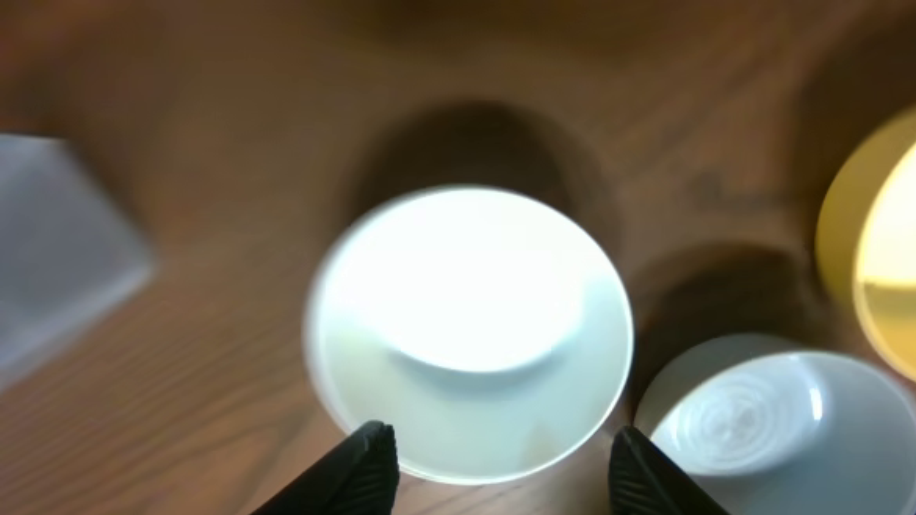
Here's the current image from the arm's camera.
Question: Please report the left/right offset of the yellow cup from the gripper. Give it in centimetres. Round it.
Answer: 18 right

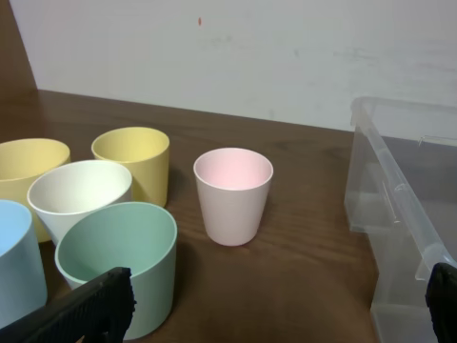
Question: Please report the left/right offset of the white cup at 87,185 from the gripper. Give it in centimetres. Round it.
Answer: 18 left

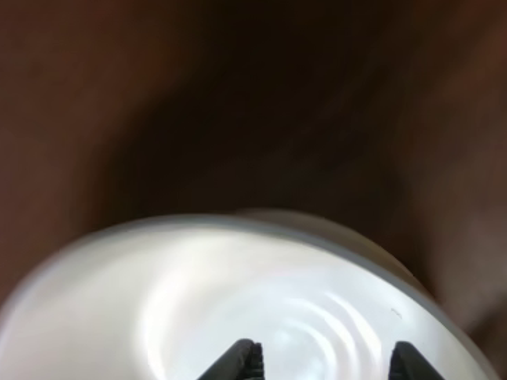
Question: Please report the left/right offset of the white cup from the gripper. Give it in centimetres. Round it.
Answer: 6 left

